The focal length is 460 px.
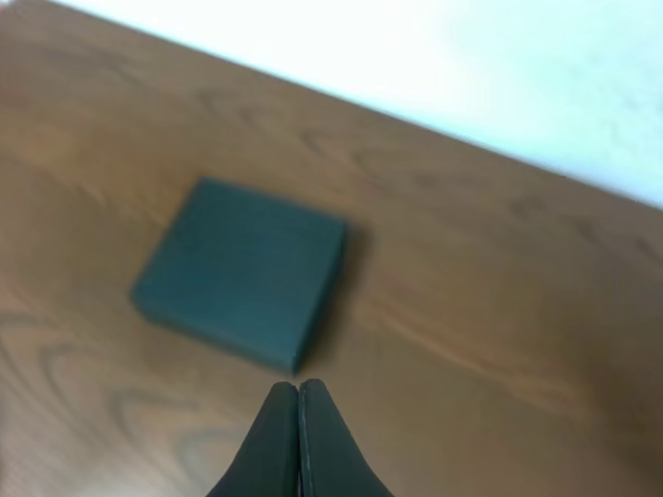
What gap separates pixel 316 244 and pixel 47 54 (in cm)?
68.0

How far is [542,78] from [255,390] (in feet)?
1.786

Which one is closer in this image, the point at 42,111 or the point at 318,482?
the point at 318,482

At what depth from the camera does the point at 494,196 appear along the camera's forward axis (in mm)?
688

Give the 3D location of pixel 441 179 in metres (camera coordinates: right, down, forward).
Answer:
(0.162, -0.103, 0.698)

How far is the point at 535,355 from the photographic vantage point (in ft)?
1.878

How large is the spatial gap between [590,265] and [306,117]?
0.467 metres

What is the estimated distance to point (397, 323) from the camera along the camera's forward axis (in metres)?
0.582

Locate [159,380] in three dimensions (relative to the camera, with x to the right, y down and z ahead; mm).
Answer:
(-205, 158, 528)

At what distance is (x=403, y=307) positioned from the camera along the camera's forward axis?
1.948 feet

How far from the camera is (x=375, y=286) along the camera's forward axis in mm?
606

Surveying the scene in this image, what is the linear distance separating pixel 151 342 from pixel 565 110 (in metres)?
0.627

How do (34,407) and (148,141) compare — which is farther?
(148,141)

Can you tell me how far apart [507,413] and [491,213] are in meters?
0.275

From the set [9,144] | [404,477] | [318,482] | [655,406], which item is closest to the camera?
[318,482]

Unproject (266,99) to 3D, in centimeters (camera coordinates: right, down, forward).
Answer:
(-11.1, -25.3, 76.6)

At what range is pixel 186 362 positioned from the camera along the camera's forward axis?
54.1 centimetres

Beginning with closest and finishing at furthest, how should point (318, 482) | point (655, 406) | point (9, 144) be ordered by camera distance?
point (318, 482) → point (655, 406) → point (9, 144)

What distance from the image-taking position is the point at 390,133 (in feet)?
2.426

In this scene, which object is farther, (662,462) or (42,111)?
(42,111)

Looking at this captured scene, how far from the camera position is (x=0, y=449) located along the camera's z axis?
1.568 feet

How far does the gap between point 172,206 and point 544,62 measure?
537mm

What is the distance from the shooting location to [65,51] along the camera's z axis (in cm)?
80.7
